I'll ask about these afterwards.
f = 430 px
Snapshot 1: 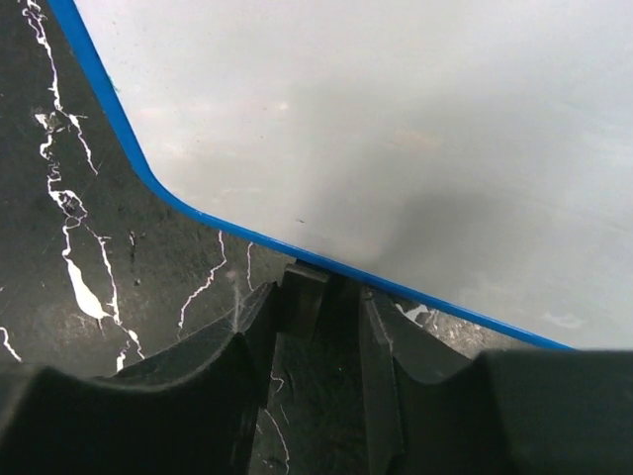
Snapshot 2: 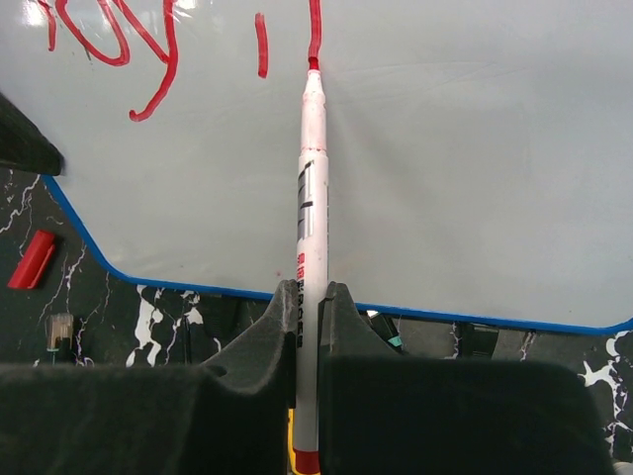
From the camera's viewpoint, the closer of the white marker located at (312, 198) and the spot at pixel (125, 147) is the white marker located at (312, 198).
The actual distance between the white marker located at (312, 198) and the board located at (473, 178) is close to 2.7 inches.
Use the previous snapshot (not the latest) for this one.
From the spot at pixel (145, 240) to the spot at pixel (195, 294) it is 1.1 inches.
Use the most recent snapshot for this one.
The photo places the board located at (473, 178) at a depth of 6.4 inches.
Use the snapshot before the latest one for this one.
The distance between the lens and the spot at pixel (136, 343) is 6.8 inches.
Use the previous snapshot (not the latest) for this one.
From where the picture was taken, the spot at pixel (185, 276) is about 6.6 inches away.
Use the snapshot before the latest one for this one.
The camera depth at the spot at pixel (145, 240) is 6.7 inches.
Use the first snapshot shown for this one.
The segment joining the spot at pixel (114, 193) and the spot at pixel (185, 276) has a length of 1.7 inches.
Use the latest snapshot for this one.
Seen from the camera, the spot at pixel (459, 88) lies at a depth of 5.4 inches.
